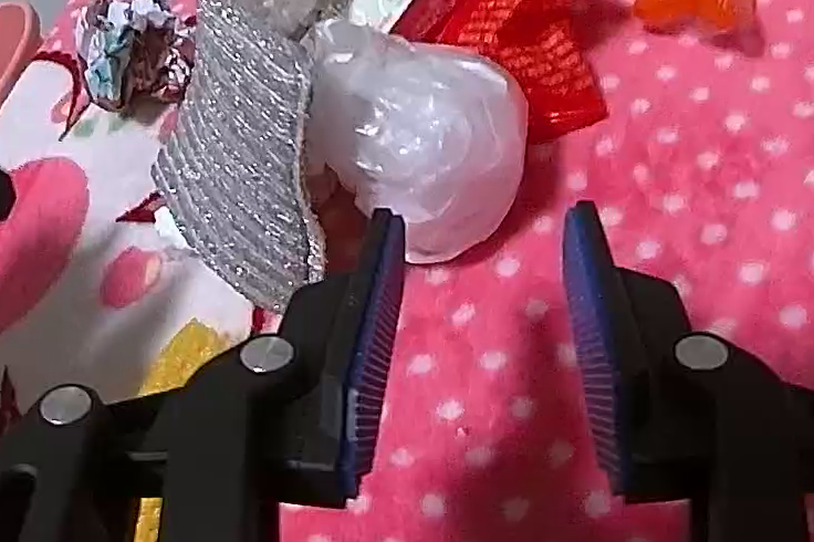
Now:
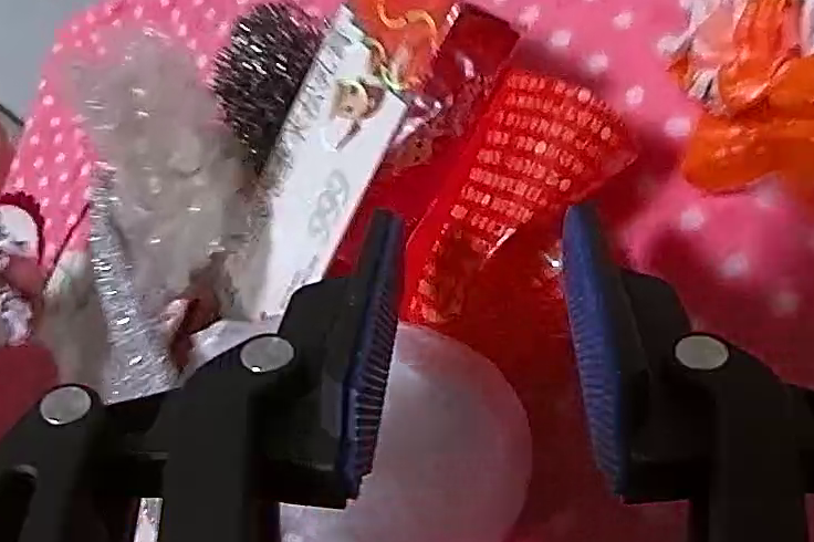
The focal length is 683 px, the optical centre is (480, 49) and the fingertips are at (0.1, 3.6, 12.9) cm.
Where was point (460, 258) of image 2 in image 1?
[493, 15]
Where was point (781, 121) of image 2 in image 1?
out of view
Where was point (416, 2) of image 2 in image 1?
out of view
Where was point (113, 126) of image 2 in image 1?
out of view
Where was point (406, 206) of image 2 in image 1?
out of view
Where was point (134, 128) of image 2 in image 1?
out of view
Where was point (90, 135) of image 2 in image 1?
out of view
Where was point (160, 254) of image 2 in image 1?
[270, 15]
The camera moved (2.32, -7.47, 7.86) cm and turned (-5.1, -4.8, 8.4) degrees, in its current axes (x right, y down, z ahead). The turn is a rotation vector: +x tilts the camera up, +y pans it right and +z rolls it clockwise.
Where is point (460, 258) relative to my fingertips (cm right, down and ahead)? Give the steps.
Same point in image 1: (493, 15)
Lens distortion: small
With the camera's turn undone = (493, 15) rotated by (5.1, 4.8, -8.4) degrees = (541, -52)
Disparity in y = -52 - 258 = -310 px
Pixels from centre = -52 - 49 = -101 px
Depth = (focal length * move down - pixels from centre * move ahead) / disparity = (683 * (-7.47) - (-101) * 7.86) / (-310) = (-5102.01 - (-793.86)) / (-310) = -4308.15 / (-310) = 13.9 cm
Right of the camera = (x - centre x) * depth / focal length = (460 - 480) * 13.9 / 683 = -0.4 cm
Down from the camera = (y - centre y) * depth / focal length = (258 - 49) * 13.9 / 683 = 4.3 cm
Offset = (right, down, depth) - fingertips = (-0.4, 4.3, 13.9) - (0.1, 3.6, 12.9) = (-0.5, 0.7, 1.0) cm
Between the fingers? maybe
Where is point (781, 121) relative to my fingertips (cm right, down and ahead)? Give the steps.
Same point in image 1: out of view, so can't triangulate
Depth ≈ 13.5 cm
Right of the camera ≈ 6.4 cm
Down from the camera ≈ 1.5 cm
Offset = (right, down, depth) - fingertips = (6.4, 1.5, 13.5) - (0.1, 3.6, 12.9) = (6.3, -2.1, 0.6) cm
Between the fingers? no
